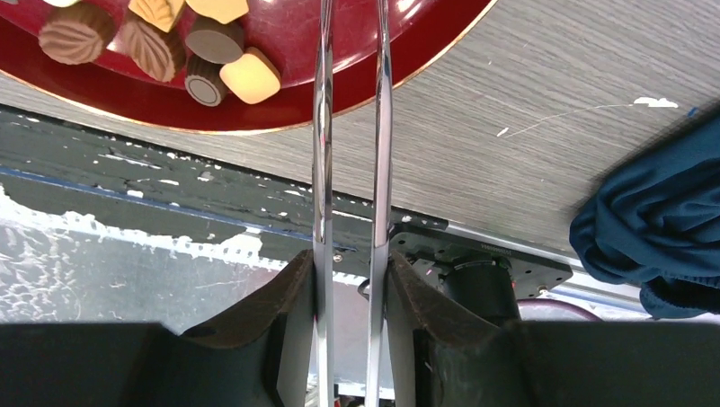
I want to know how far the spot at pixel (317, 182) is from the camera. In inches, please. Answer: It's 4.7 in away.
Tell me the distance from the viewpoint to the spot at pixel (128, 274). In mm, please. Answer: Estimated at 391 mm.
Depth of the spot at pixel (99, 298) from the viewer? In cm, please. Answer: The camera is 43.5 cm from the spot at pixel (99, 298).
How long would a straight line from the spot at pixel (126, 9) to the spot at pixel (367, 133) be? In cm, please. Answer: The distance is about 14.5 cm.
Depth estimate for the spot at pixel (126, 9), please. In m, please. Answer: It's about 0.187 m away.
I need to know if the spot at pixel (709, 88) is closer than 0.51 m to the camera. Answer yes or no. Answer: Yes.
